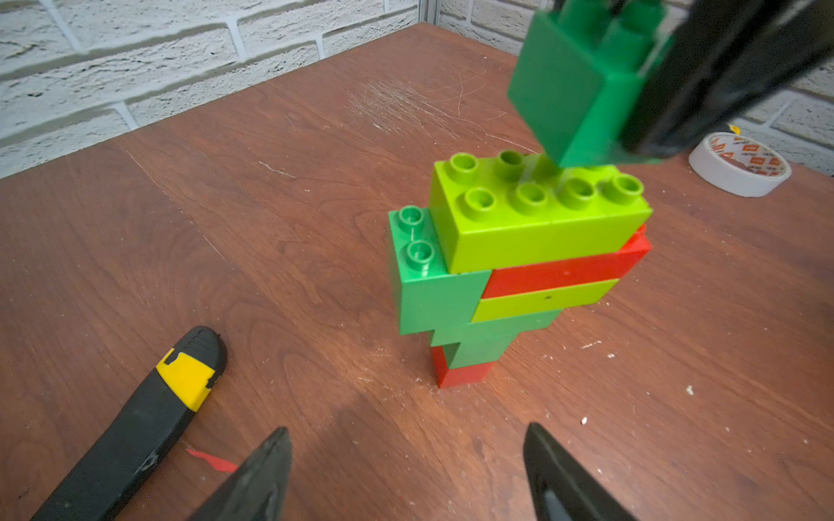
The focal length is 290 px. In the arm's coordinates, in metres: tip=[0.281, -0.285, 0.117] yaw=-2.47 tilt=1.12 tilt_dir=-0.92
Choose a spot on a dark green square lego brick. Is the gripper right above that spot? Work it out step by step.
Dark green square lego brick: pixel (574, 86)
Where the gripper would land: (405, 469)
Error right in the picture ≈ 0.033 m
Error up in the picture ≈ 0.049 m
Picture right, in the arm's axes = (cos(yaw), sin(yaw)) = (cos(-2.47), sin(-2.47)) = (-0.783, -0.622)
Picture up, in the arm's axes = (-sin(yaw), cos(yaw)) = (0.622, -0.783)
Move = error right × picture right + error up × picture up = 0.033 × (-0.783, -0.622) + 0.049 × (0.622, -0.783) = (0.005, -0.059) m
Target = tip + move = (0.281, -0.285) + (0.005, -0.059) = (0.286, -0.344) m
Length of the move = √(0.005² + (-0.059)²) = 0.059 m
Lined up (within 0.02 m)? 0.059 ≥ 0.02, so no
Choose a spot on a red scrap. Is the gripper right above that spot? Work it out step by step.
Red scrap: pixel (212, 460)
Where the gripper would land: (405, 469)
Error right in the picture ≈ -0.117 m
Error up in the picture ≈ 0.004 m
Picture right, in the arm's axes = (cos(yaw), sin(yaw)) = (cos(-2.47), sin(-2.47)) = (-0.783, -0.622)
Picture up, in the arm's axes = (-sin(yaw), cos(yaw)) = (0.622, -0.783)
Move = error right × picture right + error up × picture up = -0.117 × (-0.783, -0.622) + 0.004 × (0.622, -0.783) = (0.094, 0.070) m
Target = tip + move = (0.281, -0.285) + (0.094, 0.070) = (0.375, -0.215) m
Length of the move = √(0.094² + 0.070²) = 0.117 m
Lined up (within 0.02 m)? 0.117 ≥ 0.02, so no
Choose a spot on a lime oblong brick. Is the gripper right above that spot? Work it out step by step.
Lime oblong brick: pixel (537, 216)
Where the gripper would land: (405, 469)
Error right in the picture ≈ 0.033 m
Error up in the picture ≈ 0.041 m
Picture right, in the arm's axes = (cos(yaw), sin(yaw)) = (cos(-2.47), sin(-2.47)) = (-0.783, -0.622)
Picture up, in the arm's axes = (-sin(yaw), cos(yaw)) = (0.622, -0.783)
Move = error right × picture right + error up × picture up = 0.033 × (-0.783, -0.622) + 0.041 × (0.622, -0.783) = (0.000, -0.053) m
Target = tip + move = (0.281, -0.285) + (0.000, -0.053) = (0.281, -0.338) m
Length of the move = √(0.000² + (-0.053)²) = 0.053 m
Lined up (within 0.02 m)? 0.053 ≥ 0.02, so no
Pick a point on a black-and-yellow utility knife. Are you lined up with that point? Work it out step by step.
Black-and-yellow utility knife: pixel (149, 415)
Where the gripper would land: (405, 469)
Error right in the picture ≈ -0.154 m
Error up in the picture ≈ 0.023 m
Picture right, in the arm's axes = (cos(yaw), sin(yaw)) = (cos(-2.47), sin(-2.47)) = (-0.783, -0.622)
Picture up, in the arm's axes = (-sin(yaw), cos(yaw)) = (0.622, -0.783)
Move = error right × picture right + error up × picture up = -0.154 × (-0.783, -0.622) + 0.023 × (0.622, -0.783) = (0.135, 0.078) m
Target = tip + move = (0.281, -0.285) + (0.135, 0.078) = (0.416, -0.207) m
Length of the move = √(0.135² + 0.078²) = 0.156 m
Lined up (within 0.02 m)? 0.156 ≥ 0.02, so no
